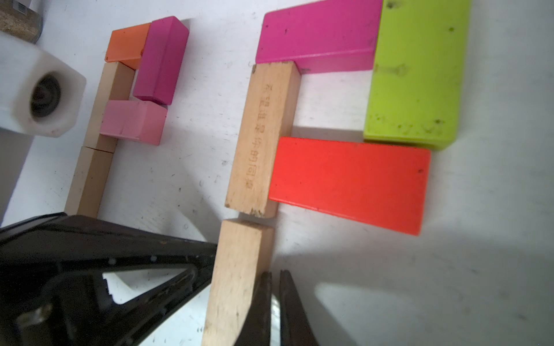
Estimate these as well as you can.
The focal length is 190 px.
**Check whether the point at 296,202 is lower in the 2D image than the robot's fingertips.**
No.

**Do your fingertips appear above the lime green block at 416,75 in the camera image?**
No.

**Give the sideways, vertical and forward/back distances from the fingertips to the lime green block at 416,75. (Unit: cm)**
5.5 cm to the right, 8.5 cm up, 2.2 cm forward.

